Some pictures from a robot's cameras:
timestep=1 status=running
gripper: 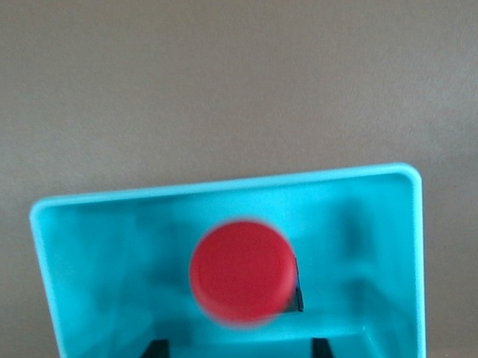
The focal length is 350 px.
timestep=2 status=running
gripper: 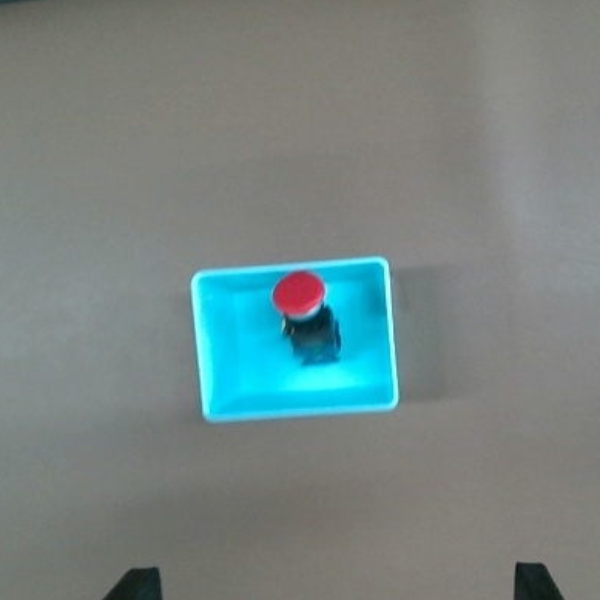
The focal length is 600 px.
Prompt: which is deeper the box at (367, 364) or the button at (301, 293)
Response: The box, I'd say.

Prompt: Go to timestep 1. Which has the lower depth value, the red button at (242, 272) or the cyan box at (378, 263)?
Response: The closer one is the red button.

